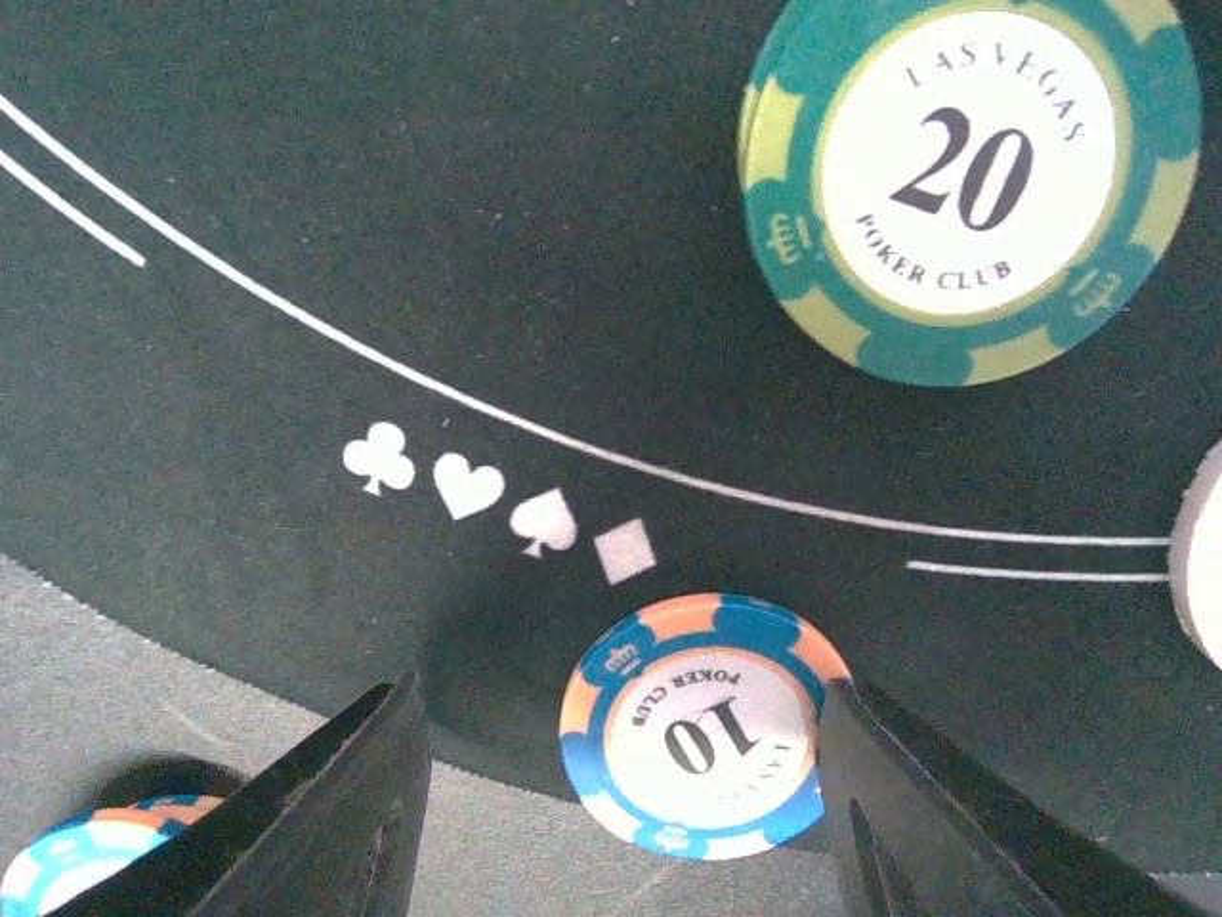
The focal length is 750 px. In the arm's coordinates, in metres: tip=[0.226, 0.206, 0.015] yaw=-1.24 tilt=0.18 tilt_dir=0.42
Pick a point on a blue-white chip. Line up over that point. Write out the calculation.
Blue-white chip: pixel (690, 715)
Where the gripper would land: (625, 712)
Offset right in the picture ≈ 0.008 m
Offset up in the picture ≈ -0.001 m
Picture right, in the arm's axes = (cos(yaw), sin(yaw)) = (cos(-1.24), sin(-1.24)) = (0.325, -0.946)
Picture up, in the arm's axes = (-sin(yaw), cos(yaw)) = (0.946, 0.325)
Move = offset right × picture right + offset up × picture up = 0.008 × (0.325, -0.946) + (-0.001) × (0.946, 0.325) = (0.002, -0.008) m
New position = tip + move = (0.226, 0.206) + (0.002, -0.008) = (0.228, 0.198) m
Distance to move = √(0.002² + (-0.008)²) = 0.008 m
Lined up before moving (within 0.02 m)? 0.008 < 0.02, so yes
